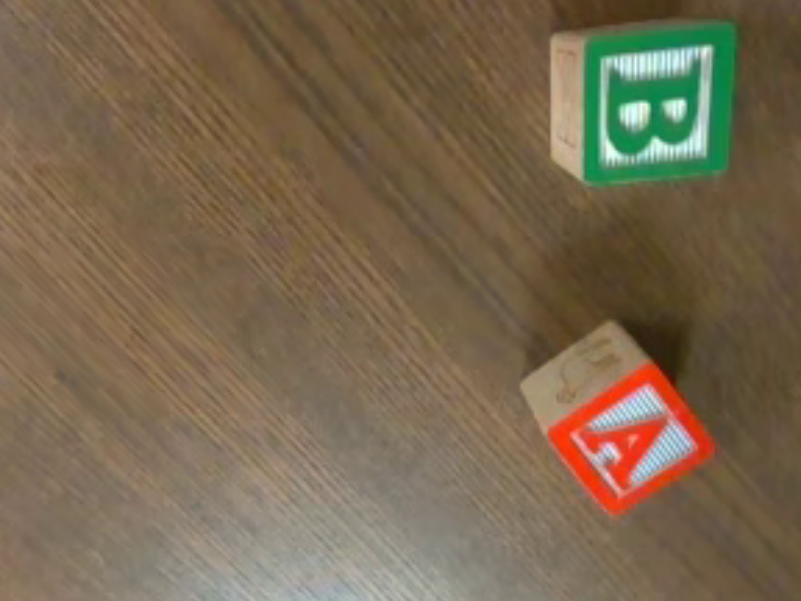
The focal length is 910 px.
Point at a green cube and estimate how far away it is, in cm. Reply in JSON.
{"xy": [643, 76], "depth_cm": 18.3}
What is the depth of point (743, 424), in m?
0.243
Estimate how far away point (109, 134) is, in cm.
22.3
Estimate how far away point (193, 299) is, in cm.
23.8
